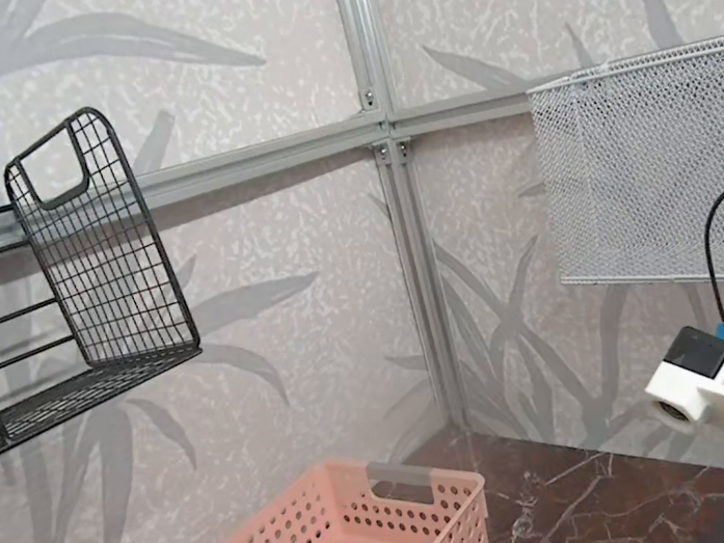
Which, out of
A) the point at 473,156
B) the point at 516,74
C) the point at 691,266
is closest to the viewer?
the point at 691,266

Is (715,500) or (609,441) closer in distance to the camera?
(715,500)

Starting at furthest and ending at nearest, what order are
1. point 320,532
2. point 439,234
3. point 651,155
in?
point 439,234 → point 320,532 → point 651,155

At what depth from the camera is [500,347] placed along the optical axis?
908mm

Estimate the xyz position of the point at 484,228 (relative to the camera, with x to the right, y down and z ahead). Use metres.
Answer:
(0.159, -0.048, 0.874)

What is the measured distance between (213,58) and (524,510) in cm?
54.5

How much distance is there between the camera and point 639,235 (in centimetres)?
67.3

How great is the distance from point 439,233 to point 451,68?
0.644 feet

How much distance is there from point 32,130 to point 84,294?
0.143m

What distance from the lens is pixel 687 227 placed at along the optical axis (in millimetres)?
646

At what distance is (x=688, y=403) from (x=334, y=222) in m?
0.583

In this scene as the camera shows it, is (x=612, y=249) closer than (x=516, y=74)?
Yes

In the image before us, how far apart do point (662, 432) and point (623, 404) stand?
5.4 cm

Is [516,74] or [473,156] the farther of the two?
[473,156]

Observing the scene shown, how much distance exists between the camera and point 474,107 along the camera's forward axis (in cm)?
79.9

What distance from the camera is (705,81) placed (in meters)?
0.614

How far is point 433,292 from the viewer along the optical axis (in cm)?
95.2

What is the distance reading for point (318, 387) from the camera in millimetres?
846

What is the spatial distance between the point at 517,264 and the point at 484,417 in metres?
0.229

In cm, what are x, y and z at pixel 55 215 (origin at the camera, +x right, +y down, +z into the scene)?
(-22.2, -3.6, 56.7)

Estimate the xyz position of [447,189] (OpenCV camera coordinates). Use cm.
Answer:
(11.5, -9.5, 89.7)

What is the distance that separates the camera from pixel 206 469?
0.739m

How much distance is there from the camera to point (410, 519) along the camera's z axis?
2.255ft
